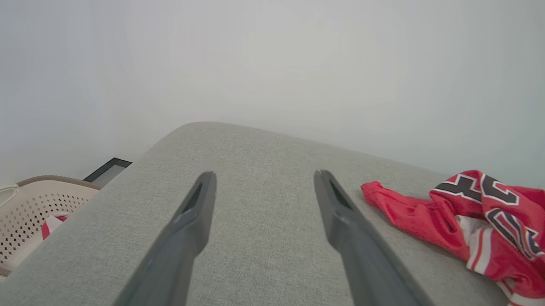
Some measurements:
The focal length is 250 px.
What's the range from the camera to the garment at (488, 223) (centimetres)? Roughly 28.7 cm.
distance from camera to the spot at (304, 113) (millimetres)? Depth: 623 mm.
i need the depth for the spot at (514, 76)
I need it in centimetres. 50.6 cm or so.
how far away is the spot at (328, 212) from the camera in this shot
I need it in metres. Its depth is about 0.084 m.
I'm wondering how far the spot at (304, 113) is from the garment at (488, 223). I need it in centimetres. It comes to 41.8 cm.
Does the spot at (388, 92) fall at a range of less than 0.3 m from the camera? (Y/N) N
